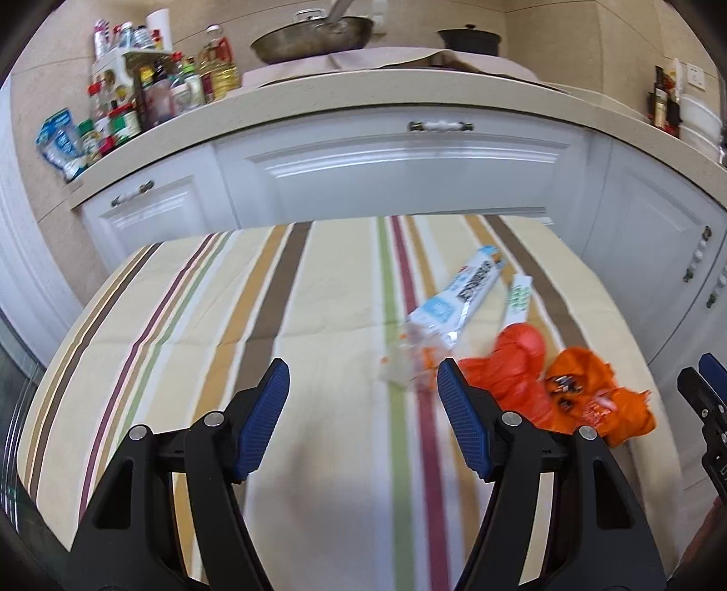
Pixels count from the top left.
- In terms of depth, which comes first from the camera: the surface at (594, 338) or the surface at (203, 208)?
- The surface at (594, 338).
- how far is it the surface at (305, 389) to the surface at (191, 387)
(Unit: cm) Round it.
- 11 cm.
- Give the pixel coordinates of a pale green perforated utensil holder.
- No pale green perforated utensil holder visible.
- Are the camera and the thin white-green packet at (518, 296) less than 35 cm apart? True or false?
- True.
- So how much further back is the surface at (268, 189) than the striped tablecloth at (318, 318), then in cm? Round it.
- 20 cm.
- Camera-to-beige countertop at (364, 96) range in cm? Round it.
- 36 cm.
